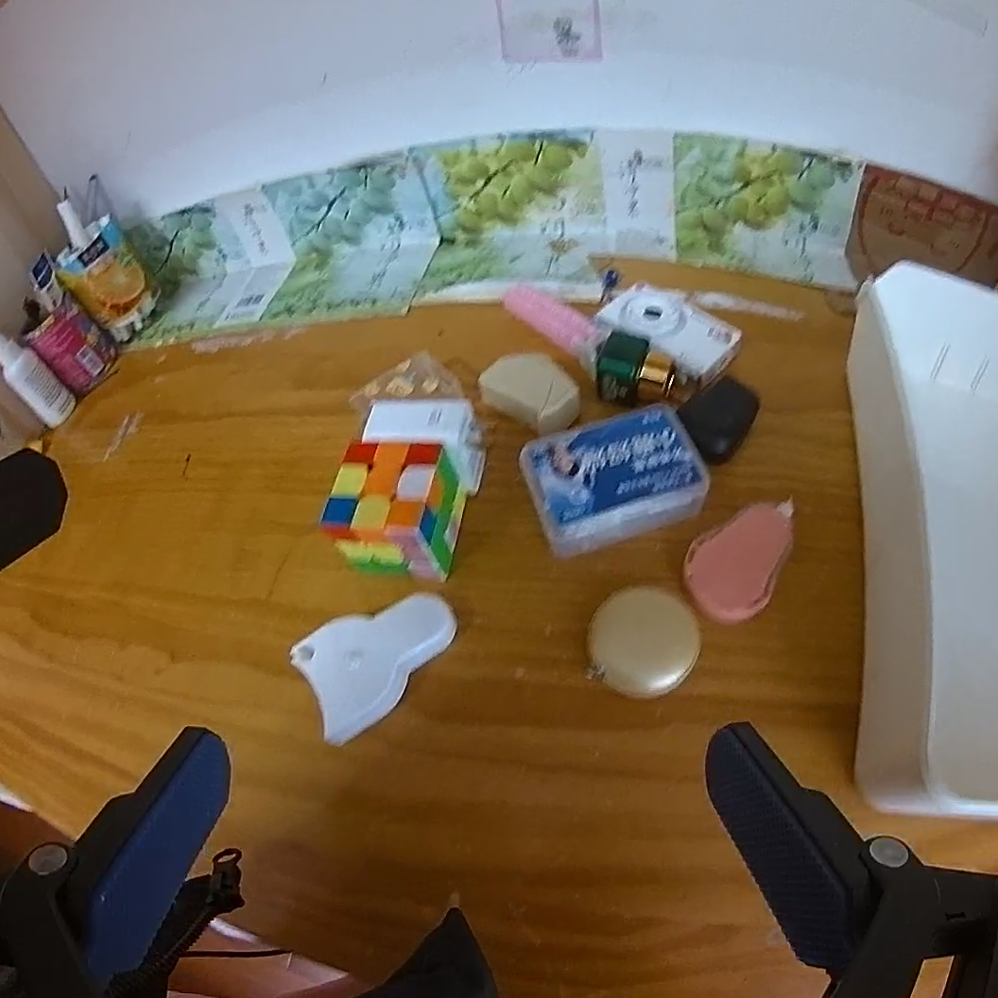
Between the white flat scraper seen at 372,666 and the white bottle seen at 32,378, the one closer to the camera is the white flat scraper.
The breadth of the white flat scraper seen at 372,666 is about 2 inches.
The straight-line distance between the beige case seen at 530,389 and the colourful puzzle cube seen at 396,506 is 5 inches.
The length of the white flat scraper seen at 372,666 is about 3 inches.
Measured point to point, the wooden desk seen at 179,576 and the juice carton seen at 108,279 are 14 inches apart.
The white bottle seen at 32,378 lies at a distance from the black case seen at 719,418 of about 24 inches.
